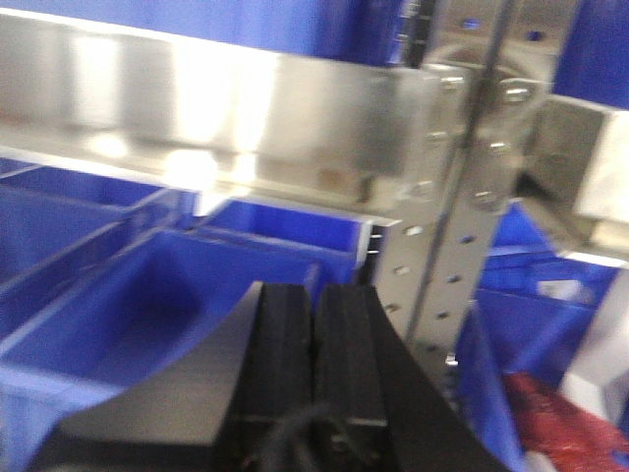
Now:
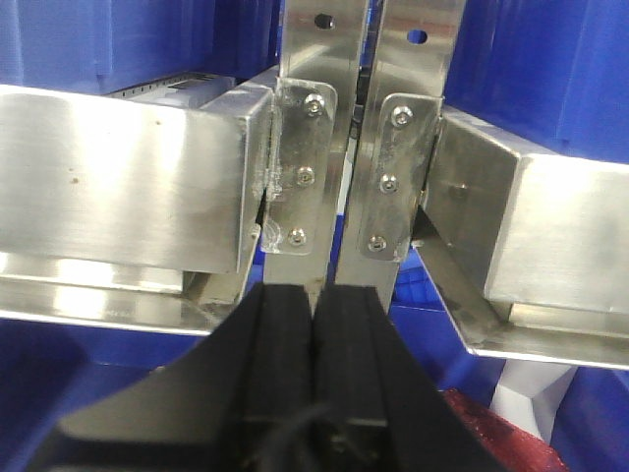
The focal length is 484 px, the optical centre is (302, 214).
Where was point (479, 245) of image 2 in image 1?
[574, 180]
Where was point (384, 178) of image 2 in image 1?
[494, 144]
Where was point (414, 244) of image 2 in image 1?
[516, 199]
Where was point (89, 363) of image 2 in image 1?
[204, 310]
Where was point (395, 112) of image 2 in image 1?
[508, 92]
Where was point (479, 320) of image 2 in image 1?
[568, 240]
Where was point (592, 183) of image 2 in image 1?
out of view
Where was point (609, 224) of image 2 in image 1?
out of view
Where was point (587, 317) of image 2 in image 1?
out of view
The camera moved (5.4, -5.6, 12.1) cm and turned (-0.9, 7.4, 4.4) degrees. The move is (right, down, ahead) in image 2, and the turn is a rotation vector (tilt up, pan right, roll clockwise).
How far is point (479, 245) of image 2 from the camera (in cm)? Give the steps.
In image 1: (574, 180)
Lens distortion: small
With the camera's turn undone = (574, 180) rotated by (0.9, -7.4, -4.4) degrees = (494, 157)
Disparity in y = 157 - 245 = -88 px
Pixels from centre = 157 - 214 = -57 px
Depth = (focal length * move down - pixels from centre * move ahead) / disparity = (484 * (-5.6) - (-57) * 12.1) / (-88) = (-2710.4 - (-689.7)) / (-88) = -2020.7 / (-88) = 23.0 cm
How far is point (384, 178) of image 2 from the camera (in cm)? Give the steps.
In image 1: (494, 144)
Lens distortion: small
With the camera's turn undone = (494, 144) rotated by (0.9, -7.4, -4.4) degrees = (419, 128)
Disparity in y = 128 - 178 = -50 px
Pixels from centre = 128 - 214 = -86 px
Depth = (focal length * move down - pixels from centre * move ahead) / disparity = (484 * (-5.6) - (-86) * 12.1) / (-50) = (-2710.4 - (-1040.6)) / (-50) = -1669.8 / (-50) = 33.4 cm
